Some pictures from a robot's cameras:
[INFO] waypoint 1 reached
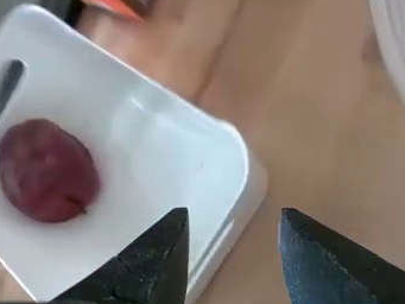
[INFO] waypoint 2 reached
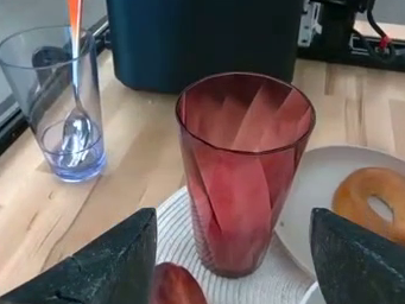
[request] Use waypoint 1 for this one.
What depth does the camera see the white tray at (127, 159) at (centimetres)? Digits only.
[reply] 30.0
